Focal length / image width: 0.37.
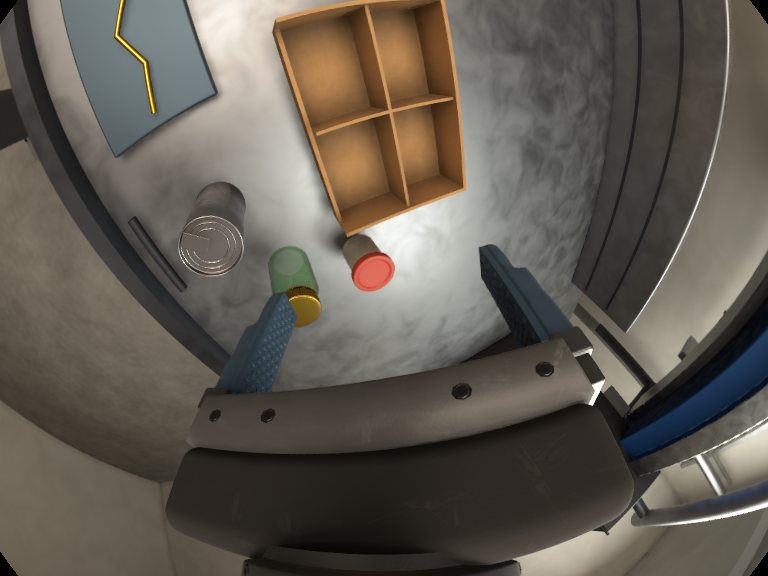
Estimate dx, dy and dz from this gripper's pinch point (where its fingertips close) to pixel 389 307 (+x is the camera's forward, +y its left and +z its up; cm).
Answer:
(31.4, -1.1, -3.5)

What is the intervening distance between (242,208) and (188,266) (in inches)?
3.14

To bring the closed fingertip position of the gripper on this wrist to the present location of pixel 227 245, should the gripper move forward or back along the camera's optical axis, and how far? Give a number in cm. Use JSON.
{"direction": "forward", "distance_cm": 5.0}

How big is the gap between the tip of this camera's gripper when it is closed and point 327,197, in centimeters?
19.2

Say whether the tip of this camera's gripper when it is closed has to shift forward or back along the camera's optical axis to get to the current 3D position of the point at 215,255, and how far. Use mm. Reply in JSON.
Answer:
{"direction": "forward", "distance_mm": 50}

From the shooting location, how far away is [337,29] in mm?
185

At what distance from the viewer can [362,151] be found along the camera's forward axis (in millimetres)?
283

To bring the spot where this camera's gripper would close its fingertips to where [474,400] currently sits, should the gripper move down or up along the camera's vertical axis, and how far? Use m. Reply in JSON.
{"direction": "down", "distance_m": 0.027}

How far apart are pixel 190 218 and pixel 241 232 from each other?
4.6 cm

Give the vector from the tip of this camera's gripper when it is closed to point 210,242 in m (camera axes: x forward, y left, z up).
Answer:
(0.041, 0.139, 0.035)

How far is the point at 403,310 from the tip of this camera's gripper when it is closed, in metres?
0.34

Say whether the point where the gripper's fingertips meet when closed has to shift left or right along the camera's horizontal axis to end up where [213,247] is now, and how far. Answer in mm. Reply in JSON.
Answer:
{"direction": "left", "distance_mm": 138}

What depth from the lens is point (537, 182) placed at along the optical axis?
1.389 ft

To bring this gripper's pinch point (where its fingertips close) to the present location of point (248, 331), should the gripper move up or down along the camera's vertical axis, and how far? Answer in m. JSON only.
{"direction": "down", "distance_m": 0.024}

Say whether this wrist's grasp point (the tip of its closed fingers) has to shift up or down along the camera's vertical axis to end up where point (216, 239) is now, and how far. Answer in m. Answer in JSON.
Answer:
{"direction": "up", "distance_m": 0.037}

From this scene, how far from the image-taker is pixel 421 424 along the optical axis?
0.06m

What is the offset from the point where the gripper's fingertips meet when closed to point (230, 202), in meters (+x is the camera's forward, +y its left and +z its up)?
(0.062, 0.135, 0.074)

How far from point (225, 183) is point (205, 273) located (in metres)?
0.10

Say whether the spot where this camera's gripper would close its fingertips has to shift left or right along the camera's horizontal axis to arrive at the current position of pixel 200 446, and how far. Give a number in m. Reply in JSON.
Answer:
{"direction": "left", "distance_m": 0.052}

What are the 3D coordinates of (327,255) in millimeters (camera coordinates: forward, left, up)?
(355, 73, 42)
